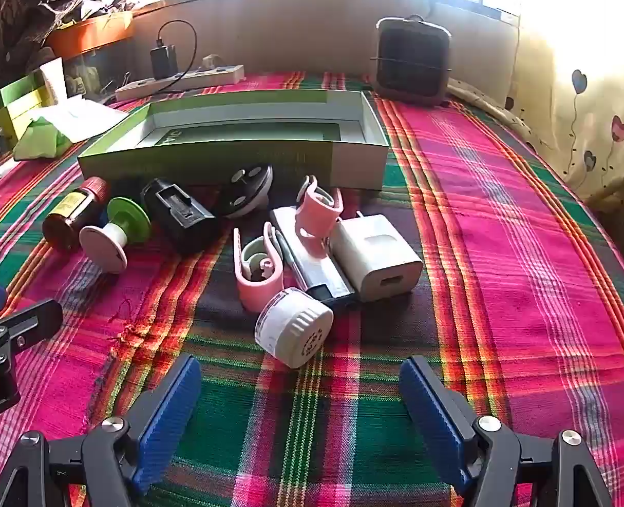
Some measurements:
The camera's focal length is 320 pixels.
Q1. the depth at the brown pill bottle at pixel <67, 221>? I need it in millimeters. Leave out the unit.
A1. 151

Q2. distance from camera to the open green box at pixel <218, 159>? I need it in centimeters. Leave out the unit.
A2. 20.5

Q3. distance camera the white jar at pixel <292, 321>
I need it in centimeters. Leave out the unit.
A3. 10.8

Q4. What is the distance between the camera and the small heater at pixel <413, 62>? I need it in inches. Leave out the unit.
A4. 15.0

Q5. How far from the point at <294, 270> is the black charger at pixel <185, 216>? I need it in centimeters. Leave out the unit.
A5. 6.8

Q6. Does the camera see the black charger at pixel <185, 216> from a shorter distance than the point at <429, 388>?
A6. No

